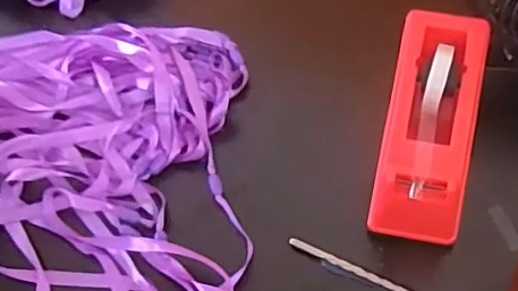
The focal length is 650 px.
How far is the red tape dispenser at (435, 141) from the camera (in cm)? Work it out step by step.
Edge pixels: (452, 13), (411, 241)
Real size ≈ 15.8 cm
Size in pixels = √((452 − 411)² + (241 − 13)²) = 232 px
Depth = focal length × real size ÷ size in pixels = 650 × 15.8 ÷ 232 = 44.3 cm
